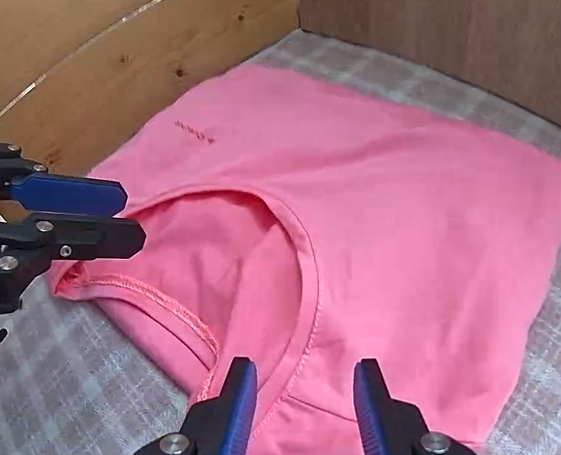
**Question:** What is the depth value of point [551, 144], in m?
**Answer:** About 0.234 metres from the camera.

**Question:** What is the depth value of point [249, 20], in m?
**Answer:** About 0.327 metres from the camera.

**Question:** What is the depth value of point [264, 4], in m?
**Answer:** About 0.327 metres from the camera.

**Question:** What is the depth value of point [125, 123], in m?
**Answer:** About 0.308 metres from the camera.

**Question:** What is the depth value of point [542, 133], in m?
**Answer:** About 0.241 metres from the camera.

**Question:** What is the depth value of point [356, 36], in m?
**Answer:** About 0.329 metres from the camera.

